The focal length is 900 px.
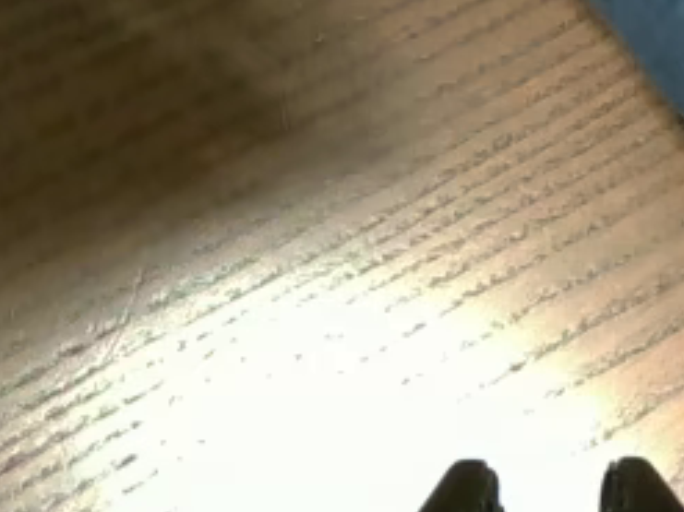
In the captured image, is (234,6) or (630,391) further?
(630,391)

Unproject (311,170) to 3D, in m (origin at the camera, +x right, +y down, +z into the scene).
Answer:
(-0.004, -0.013, 0.137)

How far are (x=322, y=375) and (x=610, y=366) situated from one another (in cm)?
5.2

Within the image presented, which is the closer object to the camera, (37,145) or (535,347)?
(37,145)

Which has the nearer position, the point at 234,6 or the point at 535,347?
the point at 234,6

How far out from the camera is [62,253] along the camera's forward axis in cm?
13.3

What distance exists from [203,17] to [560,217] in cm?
6.4

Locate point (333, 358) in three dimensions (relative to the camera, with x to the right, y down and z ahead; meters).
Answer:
(-0.001, 0.016, 0.145)

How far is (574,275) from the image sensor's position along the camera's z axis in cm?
15.1

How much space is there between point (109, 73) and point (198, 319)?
37 mm

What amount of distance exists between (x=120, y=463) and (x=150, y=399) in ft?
0.033

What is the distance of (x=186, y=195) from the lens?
5.28 inches

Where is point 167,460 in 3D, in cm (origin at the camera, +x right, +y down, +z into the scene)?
(-2.4, 3.0, 14.4)

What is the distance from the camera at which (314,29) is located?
0.132 m

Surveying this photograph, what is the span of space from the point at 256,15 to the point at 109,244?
38 millimetres

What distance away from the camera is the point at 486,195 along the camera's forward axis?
144 millimetres

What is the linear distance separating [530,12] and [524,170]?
25 mm

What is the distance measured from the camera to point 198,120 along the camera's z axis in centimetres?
13.2

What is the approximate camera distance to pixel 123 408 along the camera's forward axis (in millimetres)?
140

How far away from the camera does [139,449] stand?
0.467 ft

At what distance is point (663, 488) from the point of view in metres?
0.081
